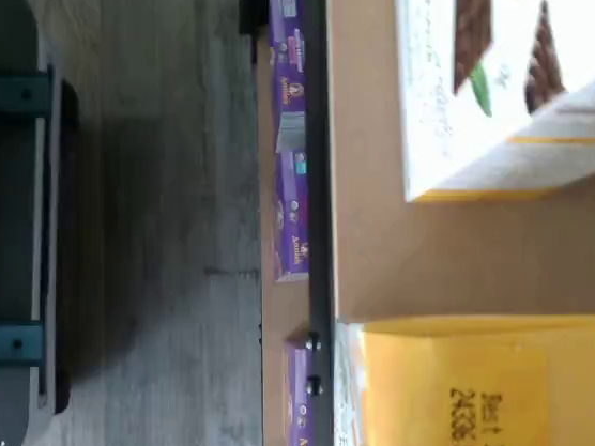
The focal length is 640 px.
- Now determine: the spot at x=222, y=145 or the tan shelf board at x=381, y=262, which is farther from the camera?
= spot at x=222, y=145
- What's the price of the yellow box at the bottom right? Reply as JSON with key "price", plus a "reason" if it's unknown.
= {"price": null, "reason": "can't tell from the photo, no price is visible"}
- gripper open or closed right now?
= Can't tell, no gripper clearly in view
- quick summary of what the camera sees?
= A close view of tan shelving with a black edge, holding packaged boxes on two levels, next to a grey wood-look floor with a dark object with teal parts at the left.
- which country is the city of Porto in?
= Portugal
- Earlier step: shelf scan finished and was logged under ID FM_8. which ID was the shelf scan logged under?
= FM_8
